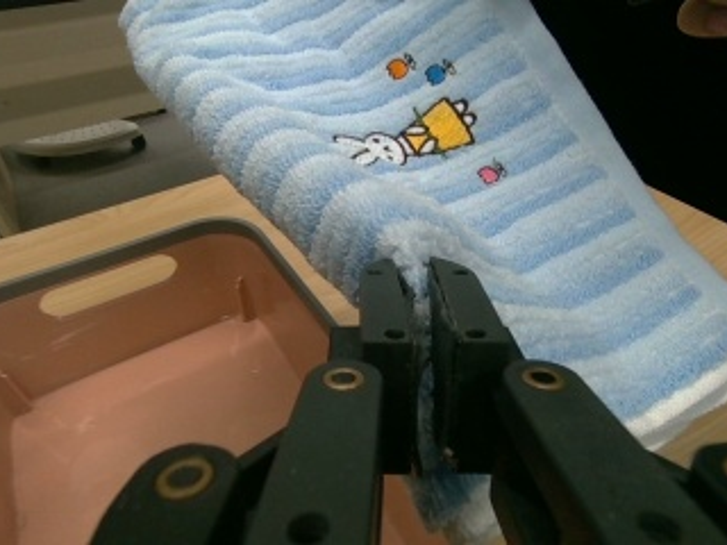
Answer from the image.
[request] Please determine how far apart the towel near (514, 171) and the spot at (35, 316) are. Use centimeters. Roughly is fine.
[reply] 29
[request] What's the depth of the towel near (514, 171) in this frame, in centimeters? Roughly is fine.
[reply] 18
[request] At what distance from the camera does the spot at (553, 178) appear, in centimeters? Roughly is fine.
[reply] 18
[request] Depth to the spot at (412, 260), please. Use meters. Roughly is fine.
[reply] 0.11
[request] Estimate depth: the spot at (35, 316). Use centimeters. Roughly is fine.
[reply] 30
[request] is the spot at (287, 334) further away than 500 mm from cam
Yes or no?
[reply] no
